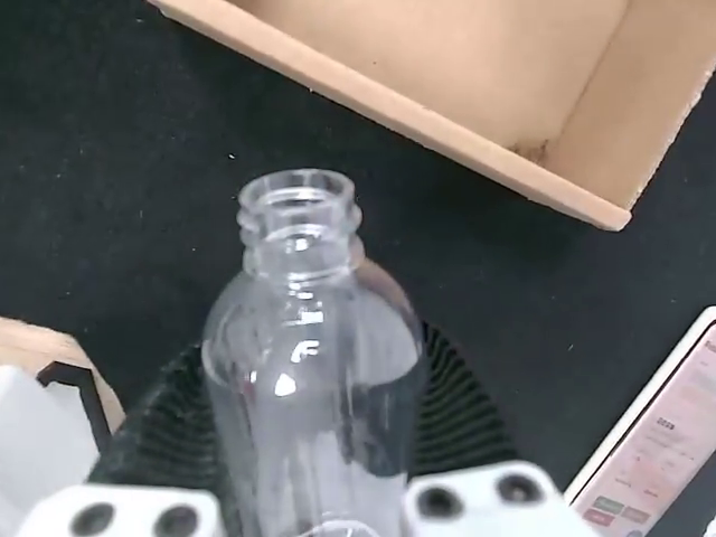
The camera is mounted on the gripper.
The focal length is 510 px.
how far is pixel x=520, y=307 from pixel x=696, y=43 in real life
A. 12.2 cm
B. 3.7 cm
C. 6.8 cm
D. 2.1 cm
A
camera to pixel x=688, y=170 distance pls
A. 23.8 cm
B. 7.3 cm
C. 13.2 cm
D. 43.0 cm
A
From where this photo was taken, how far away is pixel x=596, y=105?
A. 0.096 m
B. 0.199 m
B
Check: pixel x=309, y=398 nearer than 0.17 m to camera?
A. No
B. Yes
B
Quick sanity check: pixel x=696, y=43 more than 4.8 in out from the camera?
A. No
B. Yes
B
